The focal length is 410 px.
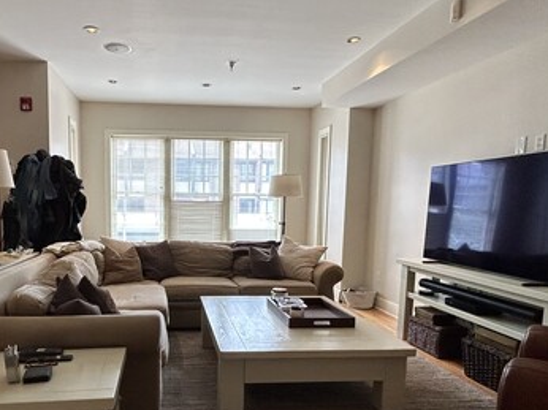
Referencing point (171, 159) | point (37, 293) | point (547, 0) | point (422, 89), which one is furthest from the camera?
point (171, 159)

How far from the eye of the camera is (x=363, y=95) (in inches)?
188

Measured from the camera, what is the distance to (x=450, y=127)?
418cm

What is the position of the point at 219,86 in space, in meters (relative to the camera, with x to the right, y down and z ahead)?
(-0.73, -1.43, 5.17)

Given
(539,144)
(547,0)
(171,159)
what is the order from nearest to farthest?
1. (547,0)
2. (539,144)
3. (171,159)

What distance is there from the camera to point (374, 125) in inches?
215

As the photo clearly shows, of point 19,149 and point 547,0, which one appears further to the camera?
point 19,149

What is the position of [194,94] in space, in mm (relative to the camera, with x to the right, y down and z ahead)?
(-1121, -1446, 5531)

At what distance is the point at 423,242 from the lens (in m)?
4.34

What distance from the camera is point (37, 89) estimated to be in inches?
155

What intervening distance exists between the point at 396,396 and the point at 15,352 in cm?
207

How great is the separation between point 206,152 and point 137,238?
66.3 inches

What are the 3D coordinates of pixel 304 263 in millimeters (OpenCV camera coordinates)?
(262, 611, 4221)

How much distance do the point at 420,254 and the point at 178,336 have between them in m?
2.58

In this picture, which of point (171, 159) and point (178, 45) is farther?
point (171, 159)

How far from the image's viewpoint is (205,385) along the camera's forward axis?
8.38ft

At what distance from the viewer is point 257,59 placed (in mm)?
4222

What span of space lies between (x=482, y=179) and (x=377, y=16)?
1.44 m

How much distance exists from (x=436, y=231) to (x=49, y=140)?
380 cm

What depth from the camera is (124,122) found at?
5.89 metres

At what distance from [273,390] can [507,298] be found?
1669 mm

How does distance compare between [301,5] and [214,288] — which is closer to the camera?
[301,5]

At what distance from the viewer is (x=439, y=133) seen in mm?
4315
